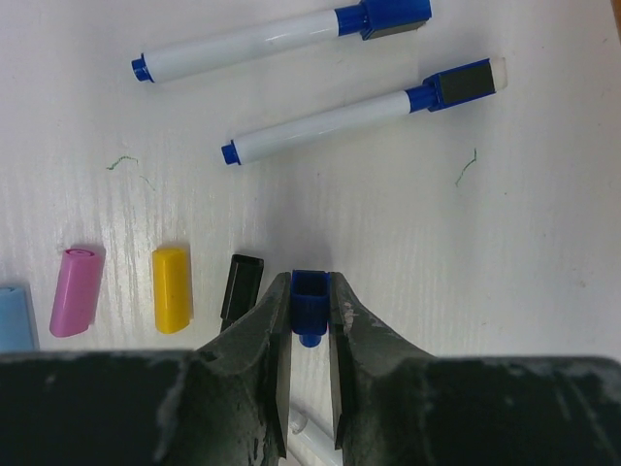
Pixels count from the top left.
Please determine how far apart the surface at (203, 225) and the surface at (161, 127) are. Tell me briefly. Roughly 3.8 centimetres.
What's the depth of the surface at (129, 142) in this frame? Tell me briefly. About 13.5 centimetres.
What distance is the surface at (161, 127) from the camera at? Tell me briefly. I'd estimate 13.6 centimetres.
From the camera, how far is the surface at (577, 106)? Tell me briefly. The depth is 16.0 centimetres.
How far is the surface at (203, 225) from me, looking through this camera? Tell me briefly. 14.5 centimetres from the camera.
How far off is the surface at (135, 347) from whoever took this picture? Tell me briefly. It's about 14.9 centimetres away.
